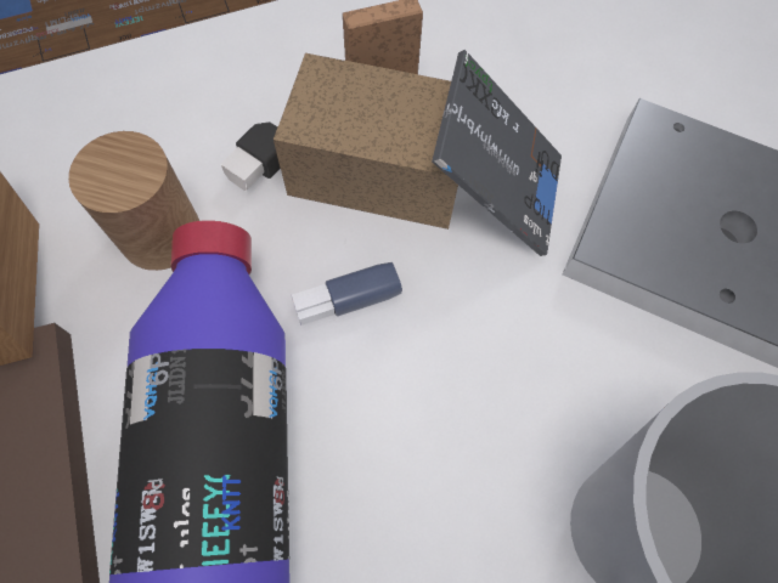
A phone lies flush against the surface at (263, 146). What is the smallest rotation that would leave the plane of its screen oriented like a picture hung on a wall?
90°.
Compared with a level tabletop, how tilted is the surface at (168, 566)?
7°.
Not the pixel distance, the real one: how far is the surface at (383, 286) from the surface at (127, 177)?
11cm.
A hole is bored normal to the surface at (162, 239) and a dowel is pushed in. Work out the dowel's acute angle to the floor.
0°.
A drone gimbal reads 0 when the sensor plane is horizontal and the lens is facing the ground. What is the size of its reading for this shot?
23°.
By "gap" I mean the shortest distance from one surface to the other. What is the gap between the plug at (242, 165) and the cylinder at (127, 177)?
2cm.
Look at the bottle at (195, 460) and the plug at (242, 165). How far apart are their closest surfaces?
4cm.
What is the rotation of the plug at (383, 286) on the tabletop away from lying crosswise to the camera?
20°.
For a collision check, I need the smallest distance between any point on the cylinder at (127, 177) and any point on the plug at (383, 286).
5cm.
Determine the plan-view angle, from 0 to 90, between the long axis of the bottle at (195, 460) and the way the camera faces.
7°.
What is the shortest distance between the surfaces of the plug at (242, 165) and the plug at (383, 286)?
6cm.
